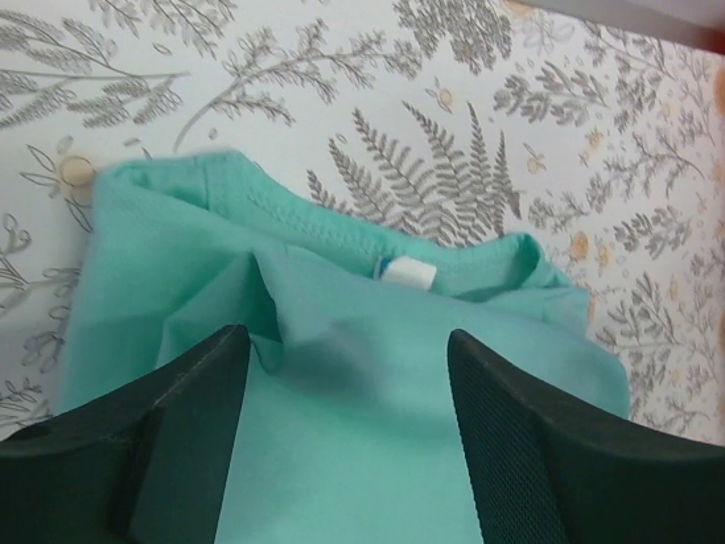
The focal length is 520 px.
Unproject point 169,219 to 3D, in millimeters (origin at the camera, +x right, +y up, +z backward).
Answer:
(-66, 18, -174)

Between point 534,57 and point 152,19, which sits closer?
point 152,19

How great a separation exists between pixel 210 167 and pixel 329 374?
0.287 ft

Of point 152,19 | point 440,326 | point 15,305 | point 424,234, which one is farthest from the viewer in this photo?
point 424,234

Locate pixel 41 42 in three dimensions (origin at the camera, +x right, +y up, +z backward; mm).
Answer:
(-104, 74, -164)

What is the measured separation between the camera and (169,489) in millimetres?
88

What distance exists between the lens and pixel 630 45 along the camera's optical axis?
35.6 cm

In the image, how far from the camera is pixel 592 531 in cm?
6.3

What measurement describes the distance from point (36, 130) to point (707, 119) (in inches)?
18.36

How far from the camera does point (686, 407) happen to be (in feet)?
1.374

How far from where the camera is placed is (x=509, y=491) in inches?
3.68

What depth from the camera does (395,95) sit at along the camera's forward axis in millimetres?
245

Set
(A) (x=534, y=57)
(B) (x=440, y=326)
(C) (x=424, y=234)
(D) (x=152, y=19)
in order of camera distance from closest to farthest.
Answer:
(D) (x=152, y=19)
(B) (x=440, y=326)
(C) (x=424, y=234)
(A) (x=534, y=57)

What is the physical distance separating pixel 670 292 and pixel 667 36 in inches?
7.54

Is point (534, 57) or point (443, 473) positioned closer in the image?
point (443, 473)

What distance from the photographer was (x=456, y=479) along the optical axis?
234mm

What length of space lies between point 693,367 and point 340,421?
0.359 m

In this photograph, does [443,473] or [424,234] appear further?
[424,234]

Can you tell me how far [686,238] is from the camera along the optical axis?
1.335 ft

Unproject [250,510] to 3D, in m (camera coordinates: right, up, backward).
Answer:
(-0.039, -0.083, -0.178)

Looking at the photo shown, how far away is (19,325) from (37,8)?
0.337 feet

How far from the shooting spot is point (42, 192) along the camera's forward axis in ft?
0.543

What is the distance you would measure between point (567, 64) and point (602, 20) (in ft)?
0.183
